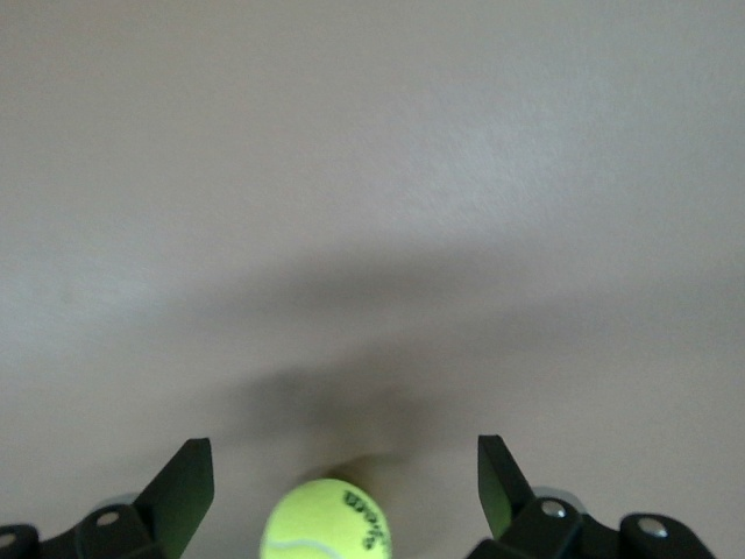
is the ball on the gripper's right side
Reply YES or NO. NO
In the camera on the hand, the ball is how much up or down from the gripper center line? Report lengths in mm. 68 mm down
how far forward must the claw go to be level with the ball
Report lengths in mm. about 53 mm
